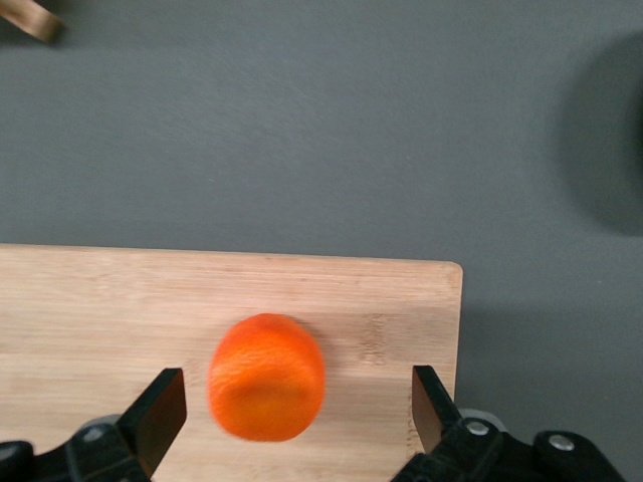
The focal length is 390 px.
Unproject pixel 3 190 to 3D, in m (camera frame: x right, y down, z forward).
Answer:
(-0.223, -0.038, 0.269)

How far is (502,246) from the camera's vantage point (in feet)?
0.869

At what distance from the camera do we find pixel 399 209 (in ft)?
0.868

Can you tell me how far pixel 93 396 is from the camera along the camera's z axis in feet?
0.882

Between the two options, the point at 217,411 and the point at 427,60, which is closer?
the point at 217,411

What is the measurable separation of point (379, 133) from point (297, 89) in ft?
0.202

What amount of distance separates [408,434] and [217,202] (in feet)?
0.677

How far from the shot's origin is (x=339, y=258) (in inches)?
10.23

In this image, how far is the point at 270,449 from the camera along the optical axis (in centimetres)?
26.9

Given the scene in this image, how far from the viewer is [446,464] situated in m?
0.085

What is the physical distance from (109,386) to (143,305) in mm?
63

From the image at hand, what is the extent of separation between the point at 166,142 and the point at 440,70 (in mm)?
191

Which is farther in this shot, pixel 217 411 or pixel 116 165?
pixel 116 165

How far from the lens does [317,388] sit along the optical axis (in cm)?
21.9

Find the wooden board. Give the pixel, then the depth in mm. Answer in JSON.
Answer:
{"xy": [121, 300], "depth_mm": 263}

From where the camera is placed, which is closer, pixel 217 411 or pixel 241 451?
pixel 217 411

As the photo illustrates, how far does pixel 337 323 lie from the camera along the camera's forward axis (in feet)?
0.855

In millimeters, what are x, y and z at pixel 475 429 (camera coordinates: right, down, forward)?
(41, 50, 104)
